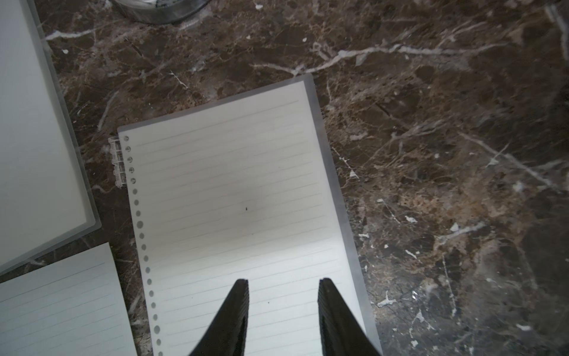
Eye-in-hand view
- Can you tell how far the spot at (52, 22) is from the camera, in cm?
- 21.1 cm.
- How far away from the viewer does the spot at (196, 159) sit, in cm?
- 18.5 cm.
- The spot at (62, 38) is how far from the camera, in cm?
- 20.9 cm.
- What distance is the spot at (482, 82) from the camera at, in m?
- 0.175 m.
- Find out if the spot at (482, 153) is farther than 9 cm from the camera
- Yes.
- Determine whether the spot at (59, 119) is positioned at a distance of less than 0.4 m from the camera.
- Yes.
